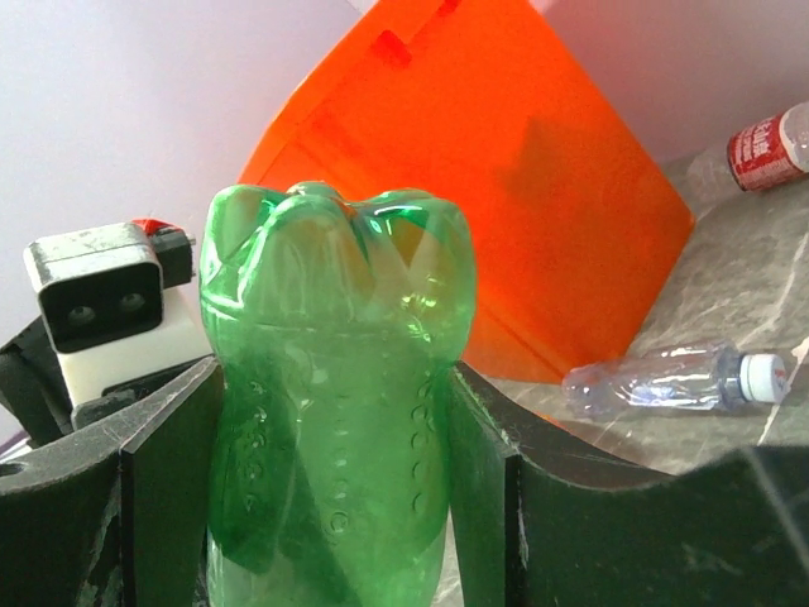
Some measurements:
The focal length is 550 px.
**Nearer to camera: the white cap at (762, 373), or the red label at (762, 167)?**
the white cap

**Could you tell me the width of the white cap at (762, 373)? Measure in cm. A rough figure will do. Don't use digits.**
three centimetres

